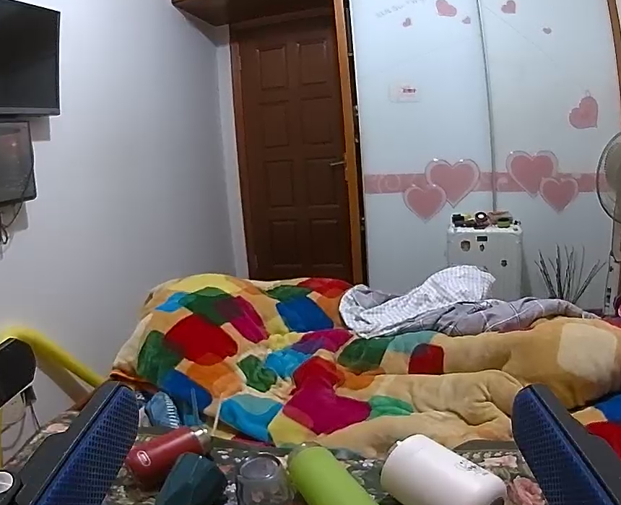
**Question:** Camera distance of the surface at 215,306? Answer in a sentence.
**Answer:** In this image, the depth of the surface at 215,306 is roughly 1.15 m.

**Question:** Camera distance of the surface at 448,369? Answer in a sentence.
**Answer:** In this image, the depth of the surface at 448,369 is roughly 0.91 m.

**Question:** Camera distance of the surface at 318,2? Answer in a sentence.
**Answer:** In this image, the depth of the surface at 318,2 is roughly 2.61 m.

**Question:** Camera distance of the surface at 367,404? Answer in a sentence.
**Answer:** In this image, the depth of the surface at 367,404 is roughly 0.86 m.

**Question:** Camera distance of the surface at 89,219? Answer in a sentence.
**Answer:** In this image, the depth of the surface at 89,219 is roughly 1.78 m.

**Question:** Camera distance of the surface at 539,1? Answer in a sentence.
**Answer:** In this image, the depth of the surface at 539,1 is roughly 1.87 m.

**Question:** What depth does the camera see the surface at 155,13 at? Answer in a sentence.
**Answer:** In camera coordinates, the surface at 155,13 has a depth of 2.18 m.

